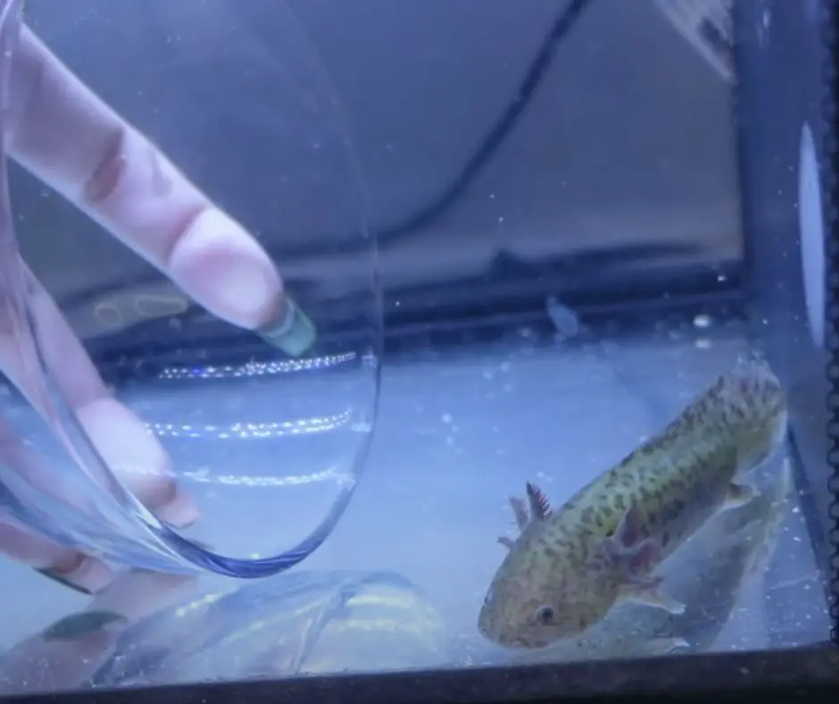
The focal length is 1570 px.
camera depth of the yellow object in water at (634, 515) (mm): 364
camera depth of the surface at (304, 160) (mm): 501
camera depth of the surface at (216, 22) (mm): 466
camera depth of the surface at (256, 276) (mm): 442
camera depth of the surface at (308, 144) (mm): 496
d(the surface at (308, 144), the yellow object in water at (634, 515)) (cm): 19
